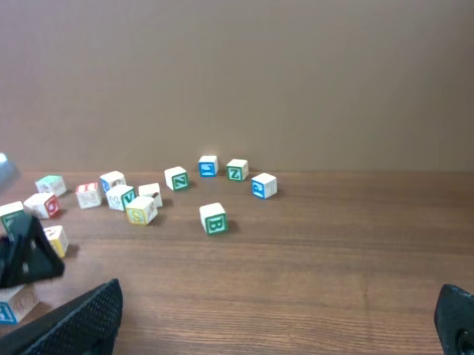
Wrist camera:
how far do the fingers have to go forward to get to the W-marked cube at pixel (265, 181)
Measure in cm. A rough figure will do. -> 41
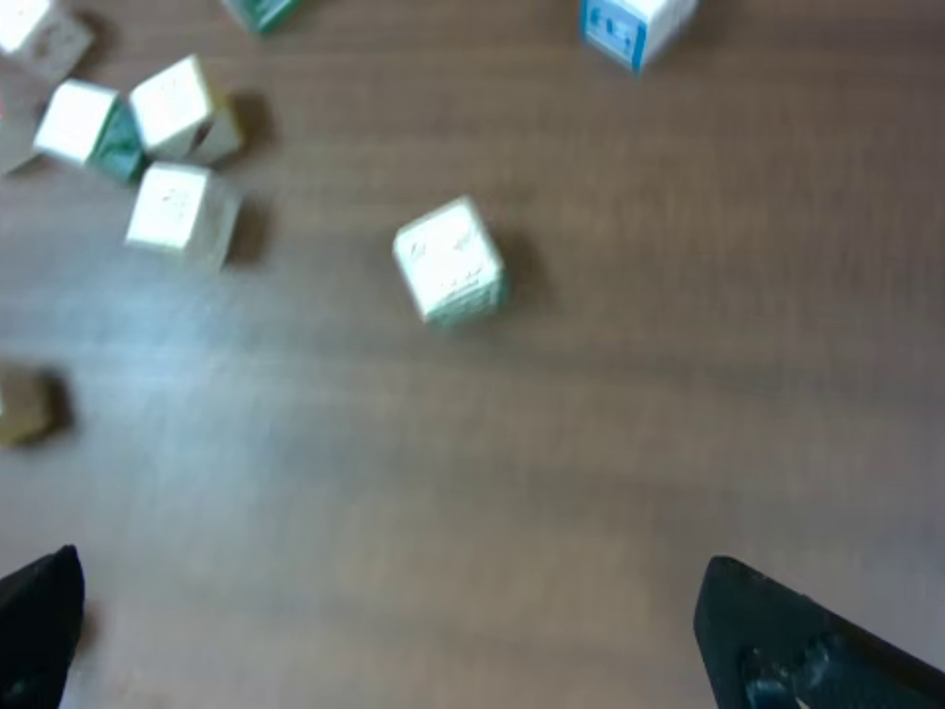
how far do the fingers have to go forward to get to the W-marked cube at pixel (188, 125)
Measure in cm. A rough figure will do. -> 20
